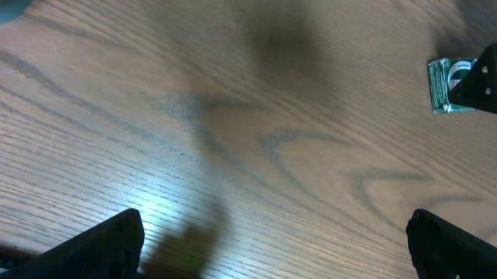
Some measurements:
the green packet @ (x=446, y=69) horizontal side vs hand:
right
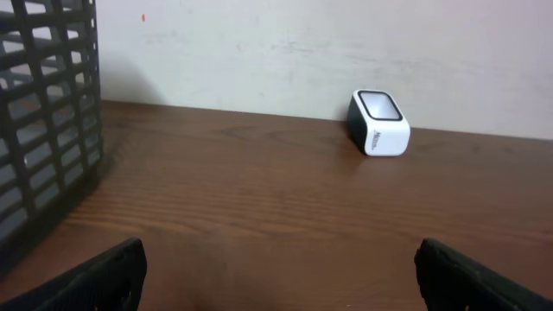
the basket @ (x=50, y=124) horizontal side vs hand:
left
